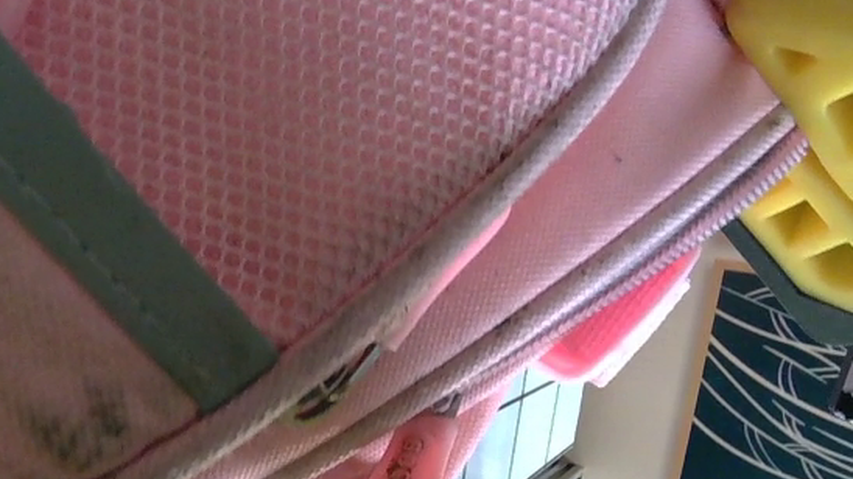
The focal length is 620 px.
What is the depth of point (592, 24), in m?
0.079
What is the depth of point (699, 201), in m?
0.097
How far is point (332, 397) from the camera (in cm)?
8.6
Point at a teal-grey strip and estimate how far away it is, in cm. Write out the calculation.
Location: (28, 154)
Edges: (3, 203), (81, 134)
Size in pixels = sqrt((81 - 3)**2 + (203 - 134)**2) = 104 px
True size ~ 1.2 cm
Depth = focal length * true size / size in pixels = 620 * 1.2 / 104 = 7.2 cm
